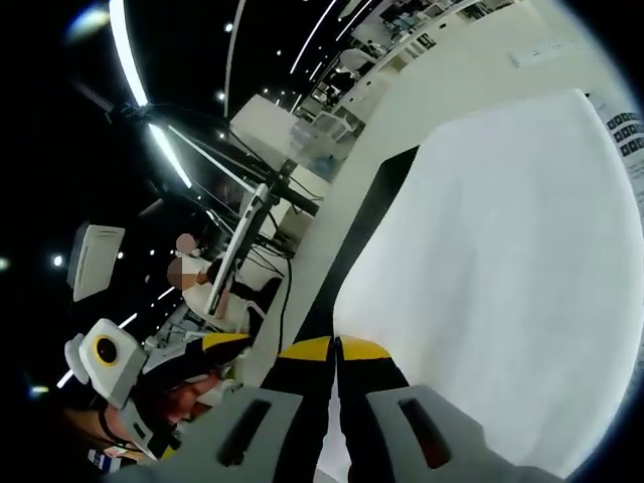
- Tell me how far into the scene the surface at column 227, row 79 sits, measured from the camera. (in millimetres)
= 2518
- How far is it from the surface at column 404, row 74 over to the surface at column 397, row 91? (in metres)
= 0.184
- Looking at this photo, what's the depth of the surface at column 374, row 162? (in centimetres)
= 34.9
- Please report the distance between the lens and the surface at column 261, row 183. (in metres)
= 0.375
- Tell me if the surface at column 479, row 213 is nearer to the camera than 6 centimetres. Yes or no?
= no
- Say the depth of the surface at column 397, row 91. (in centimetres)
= 49.7
